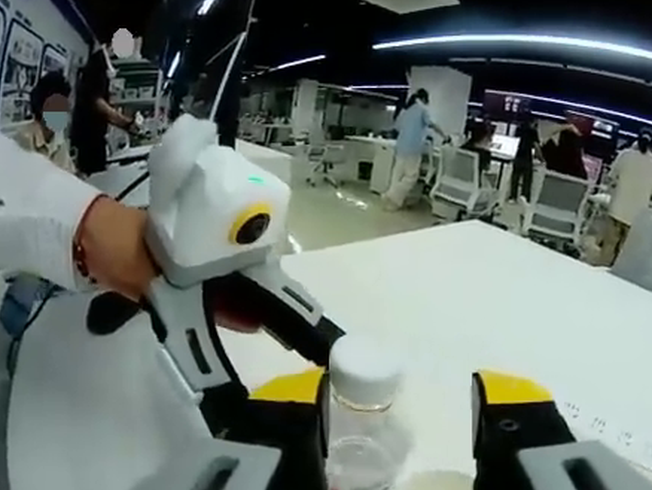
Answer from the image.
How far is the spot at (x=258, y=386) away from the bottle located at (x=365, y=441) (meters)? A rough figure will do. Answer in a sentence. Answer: The segment joining the spot at (x=258, y=386) and the bottle located at (x=365, y=441) has a length of 0.22 meters.
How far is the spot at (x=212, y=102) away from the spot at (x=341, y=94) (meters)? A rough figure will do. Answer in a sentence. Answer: The segment joining the spot at (x=212, y=102) and the spot at (x=341, y=94) has a length of 5.25 meters.
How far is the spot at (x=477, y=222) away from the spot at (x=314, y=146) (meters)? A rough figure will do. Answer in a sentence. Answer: The segment joining the spot at (x=477, y=222) and the spot at (x=314, y=146) has a length of 4.27 meters.
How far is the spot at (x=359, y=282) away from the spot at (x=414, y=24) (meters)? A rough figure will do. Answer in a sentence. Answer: The segment joining the spot at (x=359, y=282) and the spot at (x=414, y=24) has a length of 4.60 meters.
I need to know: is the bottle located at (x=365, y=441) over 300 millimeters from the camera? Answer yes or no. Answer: No
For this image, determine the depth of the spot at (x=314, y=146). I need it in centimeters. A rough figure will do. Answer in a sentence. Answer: In this image, the depth of the spot at (x=314, y=146) is roughly 485 centimeters.
